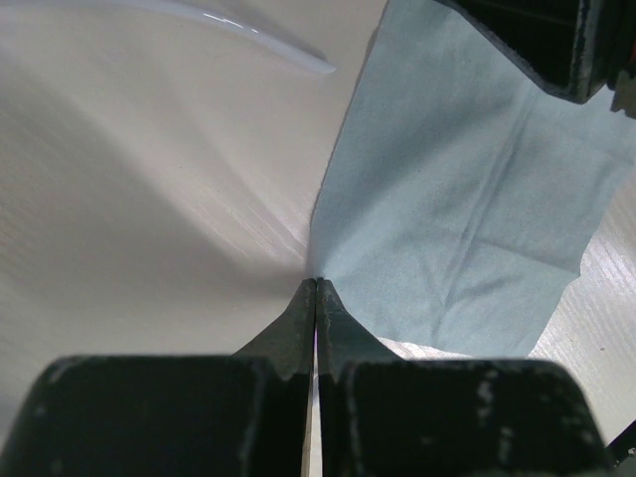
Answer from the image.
camera depth of the spot at pixel (613, 139):
17 centimetres
3D distance between the spot at pixel (226, 278) and the spot at pixel (305, 121):
6 centimetres
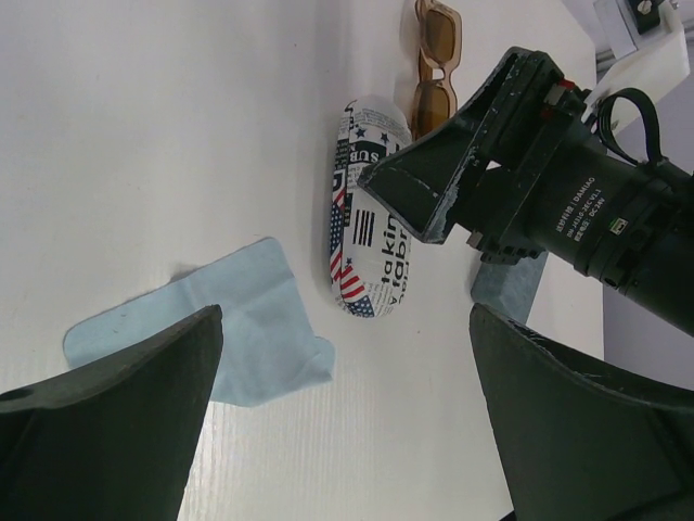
camera depth of the spot at pixel (307, 335):
28 centimetres
3D distance between the spot at pixel (304, 201) and the spot at pixel (176, 303):
11 centimetres
